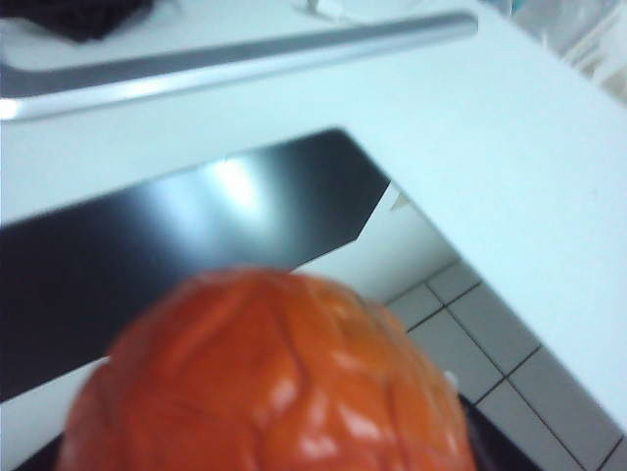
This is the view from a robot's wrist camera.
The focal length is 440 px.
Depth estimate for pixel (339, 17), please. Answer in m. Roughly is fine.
approximately 0.28 meters
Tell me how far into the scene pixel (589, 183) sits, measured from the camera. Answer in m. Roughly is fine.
approximately 0.24 meters
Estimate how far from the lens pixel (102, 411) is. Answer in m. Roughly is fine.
approximately 0.07 meters
